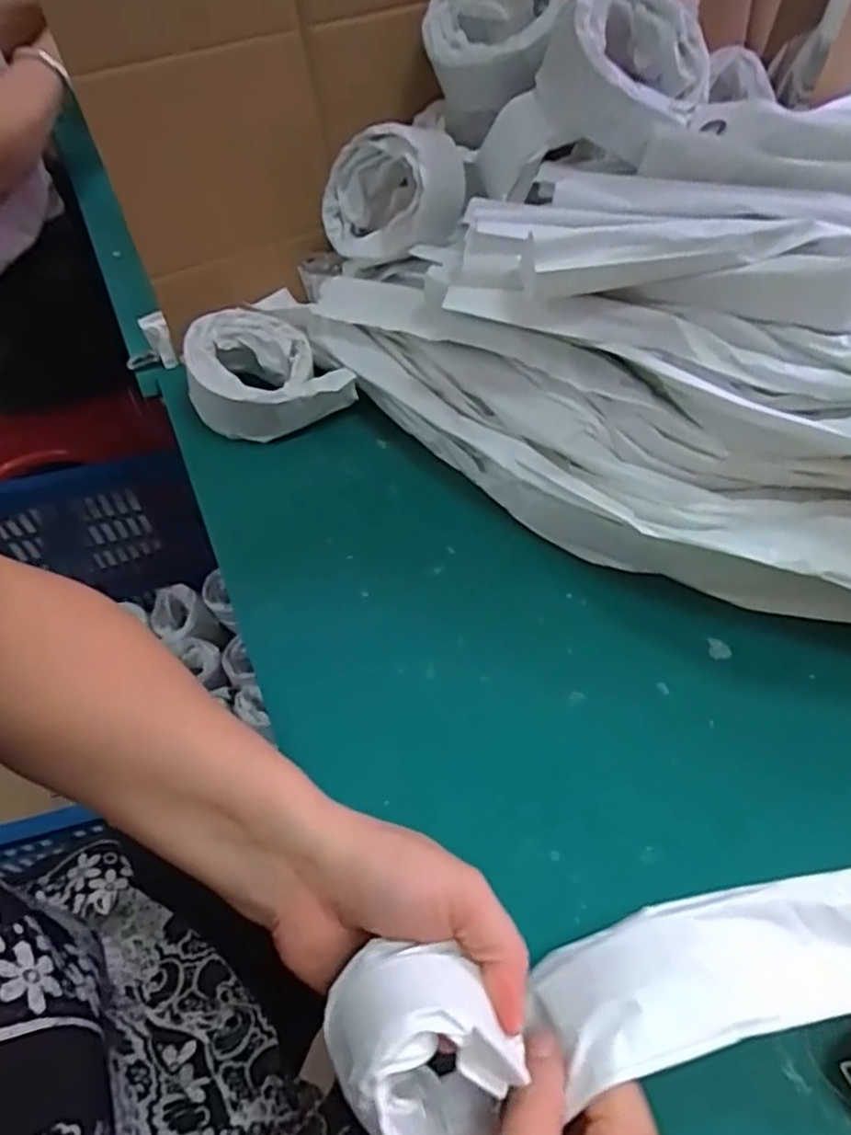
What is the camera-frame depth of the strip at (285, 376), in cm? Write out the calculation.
Opposite edges: (185, 377), (354, 377)
Physical size across the line of sight ≈ 13.1 cm
Size in pixels = 354 - 185 = 169 px
Focal length ≈ 700 px
Distance = focal length · physical size / size in pixels = 700 · 13.1 / 169 = 54.3 cm
